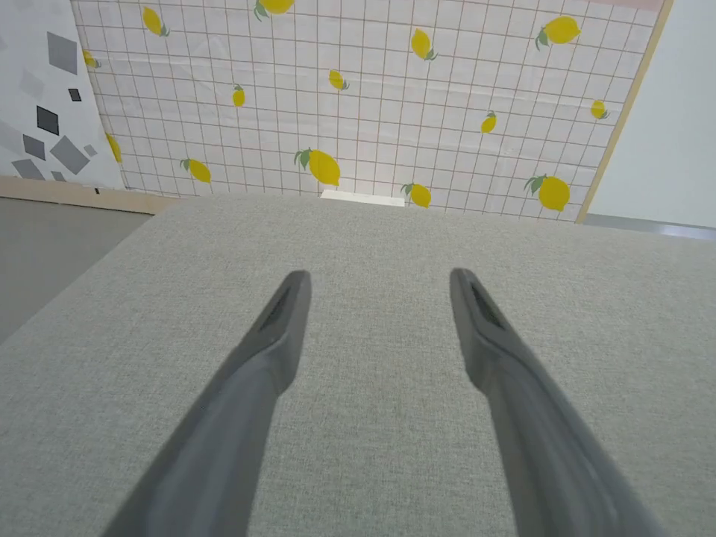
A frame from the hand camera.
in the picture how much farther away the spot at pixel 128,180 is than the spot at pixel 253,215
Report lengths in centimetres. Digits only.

62.1

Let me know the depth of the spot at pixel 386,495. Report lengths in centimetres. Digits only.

18.4

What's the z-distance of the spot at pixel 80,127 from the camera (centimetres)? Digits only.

96.0

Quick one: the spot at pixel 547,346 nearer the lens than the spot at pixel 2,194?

yes

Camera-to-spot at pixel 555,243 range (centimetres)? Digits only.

38.6

